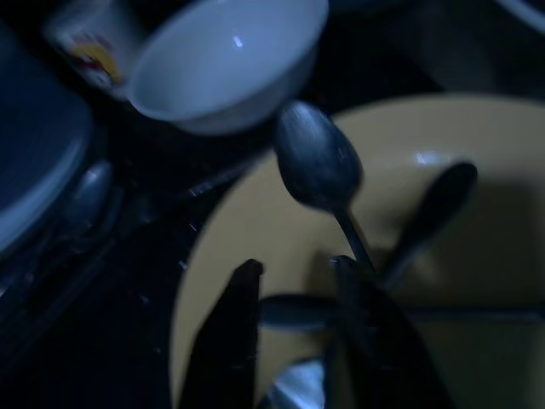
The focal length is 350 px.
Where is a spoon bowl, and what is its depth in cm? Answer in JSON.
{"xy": [318, 166], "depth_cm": 14.7}
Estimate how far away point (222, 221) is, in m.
0.19
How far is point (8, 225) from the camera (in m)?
0.26
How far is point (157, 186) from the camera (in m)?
0.25
